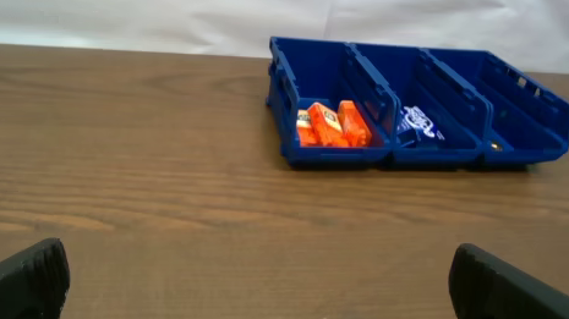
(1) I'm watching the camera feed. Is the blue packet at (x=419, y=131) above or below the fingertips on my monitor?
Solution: The blue packet at (x=419, y=131) appears above the fingertips in the frame.
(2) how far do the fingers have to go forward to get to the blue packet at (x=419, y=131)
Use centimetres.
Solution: 30.5 cm from the fingertips.
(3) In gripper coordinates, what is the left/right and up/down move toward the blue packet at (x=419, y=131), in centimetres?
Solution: It's 16.9 cm right and 12.2 cm down in the gripper's frame.
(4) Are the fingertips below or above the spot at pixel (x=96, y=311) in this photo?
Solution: In the photo, the fingertips are above the spot at pixel (x=96, y=311).
